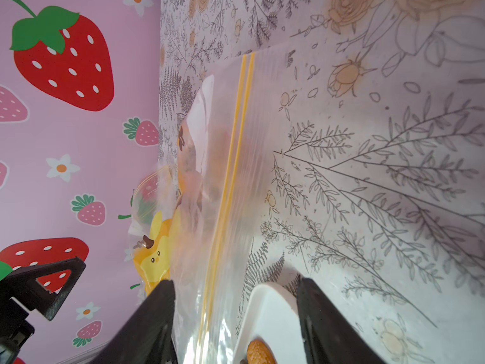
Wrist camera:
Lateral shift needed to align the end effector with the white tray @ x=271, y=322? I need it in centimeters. It comes to 3.1 cm to the right.
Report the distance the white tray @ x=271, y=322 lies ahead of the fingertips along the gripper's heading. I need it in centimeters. Still 5.0 cm.
